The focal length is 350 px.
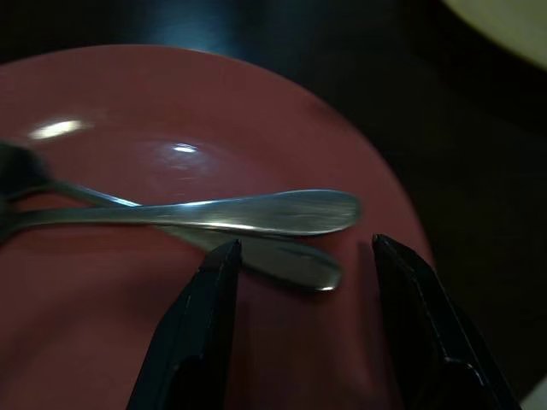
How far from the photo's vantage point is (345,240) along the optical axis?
0.374ft

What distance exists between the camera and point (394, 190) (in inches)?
4.84

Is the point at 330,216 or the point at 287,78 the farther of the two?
the point at 287,78

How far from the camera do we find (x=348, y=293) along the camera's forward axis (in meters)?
0.111

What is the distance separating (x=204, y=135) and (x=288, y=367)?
9.1cm

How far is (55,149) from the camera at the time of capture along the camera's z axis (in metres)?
0.128

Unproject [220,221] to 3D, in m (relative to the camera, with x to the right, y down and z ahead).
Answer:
(-0.018, 0.006, 0.114)

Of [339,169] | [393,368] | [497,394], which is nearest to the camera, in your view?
[497,394]

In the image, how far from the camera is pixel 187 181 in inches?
5.11

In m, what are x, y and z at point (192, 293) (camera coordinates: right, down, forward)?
(-0.019, 0.020, 0.078)

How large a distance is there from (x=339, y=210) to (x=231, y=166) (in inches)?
1.86

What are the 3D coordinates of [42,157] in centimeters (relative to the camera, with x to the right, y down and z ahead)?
(-8.5, -1.7, 12.6)

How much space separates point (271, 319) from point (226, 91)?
0.093 metres

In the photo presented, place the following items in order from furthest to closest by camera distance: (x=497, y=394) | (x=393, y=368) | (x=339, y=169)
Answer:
(x=339, y=169)
(x=393, y=368)
(x=497, y=394)

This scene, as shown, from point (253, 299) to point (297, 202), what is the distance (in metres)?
0.035

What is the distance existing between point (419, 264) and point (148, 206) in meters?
0.089

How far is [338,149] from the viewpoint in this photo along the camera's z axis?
13.8cm

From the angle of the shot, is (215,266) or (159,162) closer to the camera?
(215,266)

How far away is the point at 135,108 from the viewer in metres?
0.137

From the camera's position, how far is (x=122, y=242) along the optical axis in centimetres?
11.3

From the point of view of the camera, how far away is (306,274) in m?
0.120

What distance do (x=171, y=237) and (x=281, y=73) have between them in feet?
0.324
